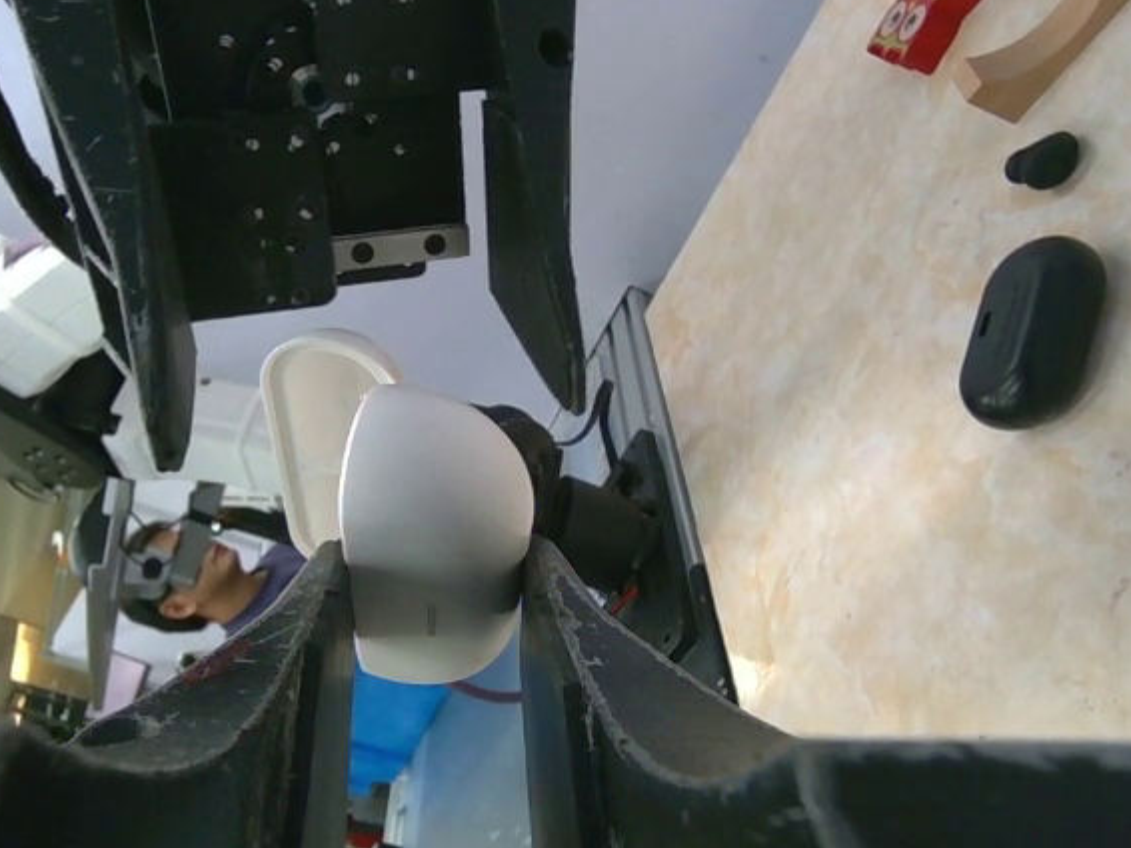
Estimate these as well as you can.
Length of the black case (longest side)? In centimeters, please. Round it.
6 centimetres
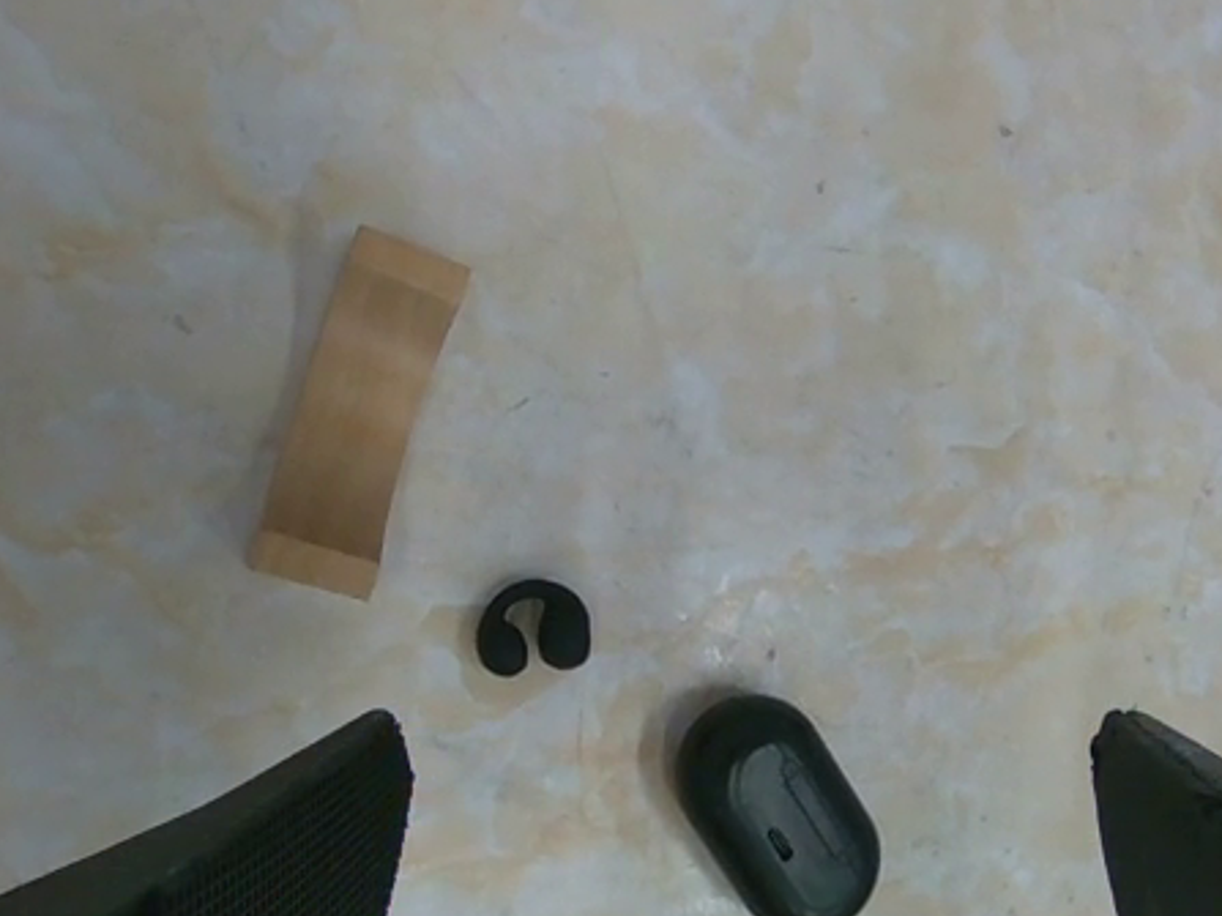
Length of the wooden peg at (318,542) (longest side)? In centimeters, please. Round it.
7 centimetres
